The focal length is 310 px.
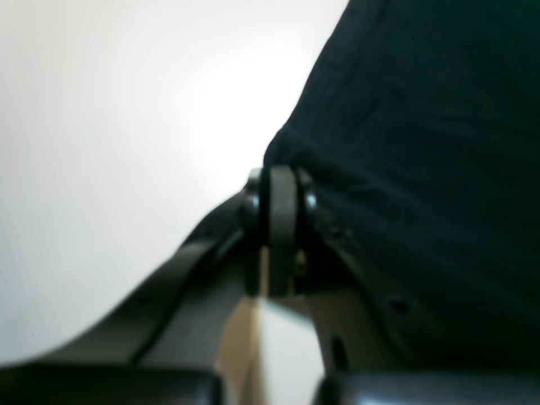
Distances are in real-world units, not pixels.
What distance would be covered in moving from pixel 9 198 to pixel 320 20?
8.14 inches

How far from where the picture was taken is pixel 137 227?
0.160m

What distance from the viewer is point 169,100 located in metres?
0.174

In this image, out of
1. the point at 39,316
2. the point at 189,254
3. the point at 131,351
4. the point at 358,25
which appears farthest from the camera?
the point at 358,25

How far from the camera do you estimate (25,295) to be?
0.147 metres

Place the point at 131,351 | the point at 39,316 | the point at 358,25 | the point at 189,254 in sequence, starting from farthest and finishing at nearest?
the point at 358,25 > the point at 39,316 > the point at 189,254 > the point at 131,351

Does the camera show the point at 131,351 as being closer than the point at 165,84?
Yes

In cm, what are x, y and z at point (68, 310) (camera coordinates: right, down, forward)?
(-9.8, 5.3, 14.8)

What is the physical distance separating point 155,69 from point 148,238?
0.320 feet

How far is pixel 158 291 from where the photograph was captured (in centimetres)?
6.3

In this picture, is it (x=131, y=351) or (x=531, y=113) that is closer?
(x=131, y=351)

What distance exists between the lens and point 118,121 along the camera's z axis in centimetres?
16.9

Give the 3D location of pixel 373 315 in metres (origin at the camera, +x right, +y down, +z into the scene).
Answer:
(0.021, 0.023, 0.061)

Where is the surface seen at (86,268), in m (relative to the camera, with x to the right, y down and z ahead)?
(-0.092, 0.033, 0.153)

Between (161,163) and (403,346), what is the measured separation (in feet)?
0.487

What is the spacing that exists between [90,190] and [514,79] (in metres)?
0.277

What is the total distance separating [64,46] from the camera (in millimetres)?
177

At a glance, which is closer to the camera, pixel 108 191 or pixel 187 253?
pixel 187 253

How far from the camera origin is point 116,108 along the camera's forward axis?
17.0cm

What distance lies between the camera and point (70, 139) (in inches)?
6.44

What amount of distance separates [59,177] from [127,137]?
0.040m

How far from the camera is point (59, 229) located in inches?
6.11

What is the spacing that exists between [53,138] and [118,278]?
0.083 meters
